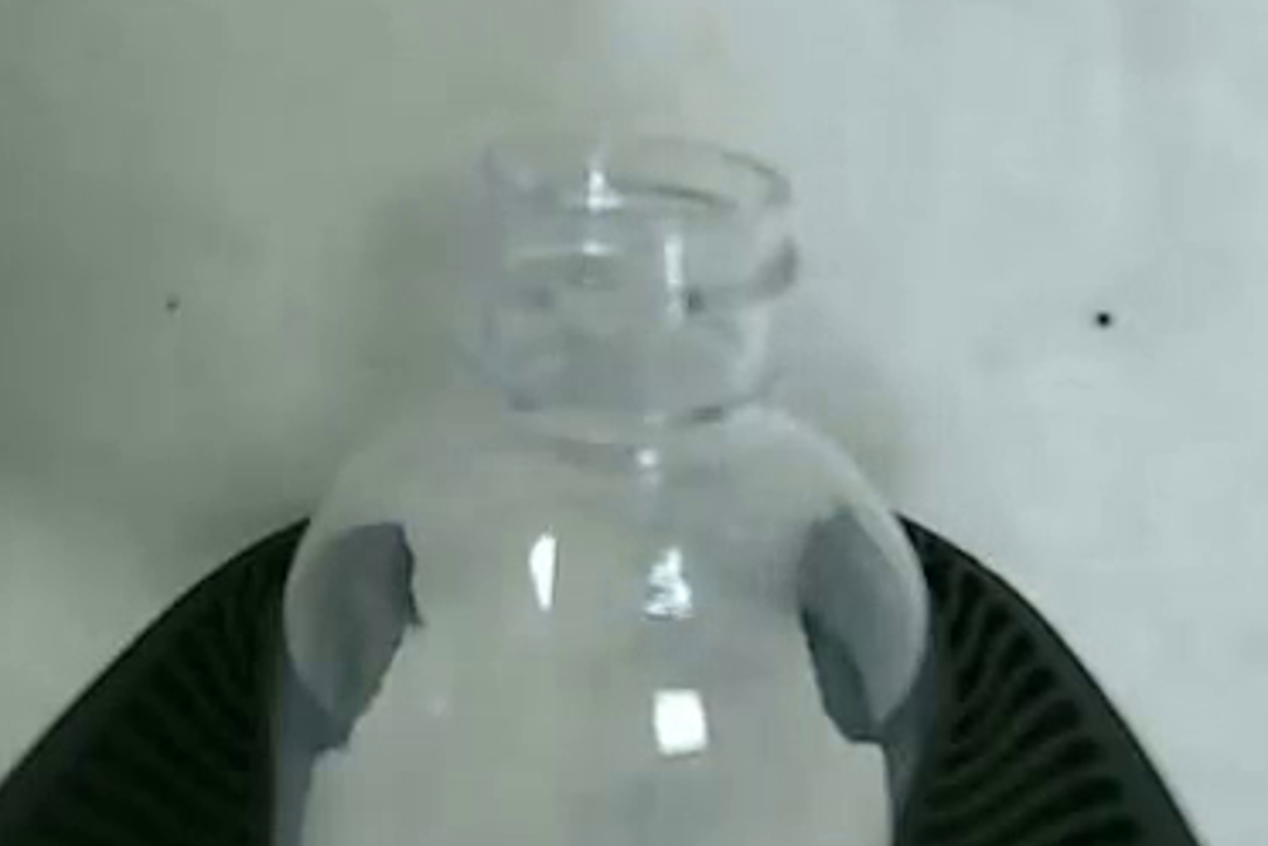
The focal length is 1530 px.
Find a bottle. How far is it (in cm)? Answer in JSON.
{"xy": [605, 612], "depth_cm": 12.5}
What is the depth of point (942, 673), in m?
0.113
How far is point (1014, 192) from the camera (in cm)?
11.6
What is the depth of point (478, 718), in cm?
12.9
